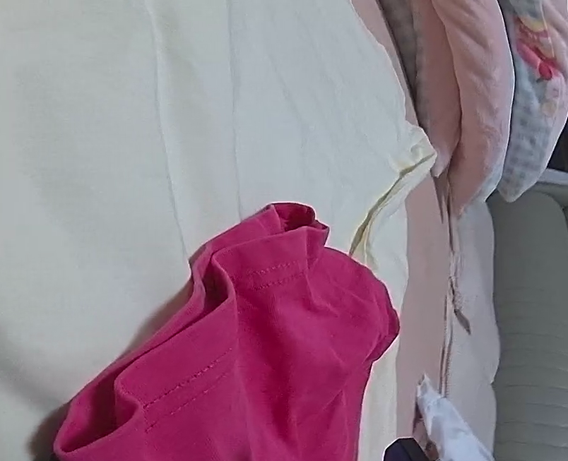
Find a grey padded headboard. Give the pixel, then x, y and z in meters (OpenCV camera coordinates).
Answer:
[540,334], at (0.730, 0.251, 1.054)

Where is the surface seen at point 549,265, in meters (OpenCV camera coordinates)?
(0.851, 0.065, 1.213)

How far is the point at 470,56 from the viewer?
1.922 feet

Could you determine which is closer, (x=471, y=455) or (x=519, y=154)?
(x=471, y=455)

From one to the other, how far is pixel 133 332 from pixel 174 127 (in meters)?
0.07

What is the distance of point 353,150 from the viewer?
0.34 m

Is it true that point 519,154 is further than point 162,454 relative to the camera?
Yes

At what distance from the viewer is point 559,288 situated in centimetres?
114.7

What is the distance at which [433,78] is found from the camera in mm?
661

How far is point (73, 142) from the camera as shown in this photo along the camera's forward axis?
106mm

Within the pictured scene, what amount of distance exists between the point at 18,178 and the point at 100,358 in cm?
5.1

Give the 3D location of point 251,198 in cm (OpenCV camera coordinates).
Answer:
(-1.4, -1.5, 19.4)

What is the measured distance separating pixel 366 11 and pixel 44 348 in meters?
0.55

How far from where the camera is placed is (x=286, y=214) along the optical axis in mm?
203

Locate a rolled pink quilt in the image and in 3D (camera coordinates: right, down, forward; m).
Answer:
[469,17], at (0.274, -0.326, 0.549)

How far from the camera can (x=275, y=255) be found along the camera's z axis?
0.16m

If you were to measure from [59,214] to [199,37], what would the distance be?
105mm

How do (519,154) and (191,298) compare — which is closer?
(191,298)

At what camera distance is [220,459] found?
0.12 meters
